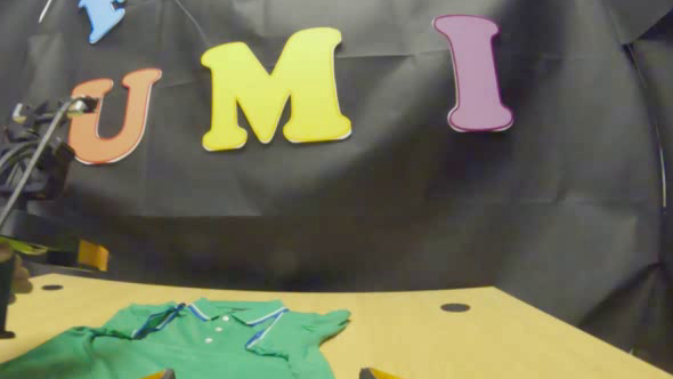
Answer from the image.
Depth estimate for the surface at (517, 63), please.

Its depth is about 28.9 inches.

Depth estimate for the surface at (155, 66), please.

Its depth is about 33.8 inches.

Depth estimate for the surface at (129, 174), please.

Its depth is about 32.3 inches.

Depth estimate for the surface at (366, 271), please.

Its depth is about 31.1 inches.

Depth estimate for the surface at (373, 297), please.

Its depth is about 28.4 inches.

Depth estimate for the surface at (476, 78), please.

Its depth is about 29.3 inches.

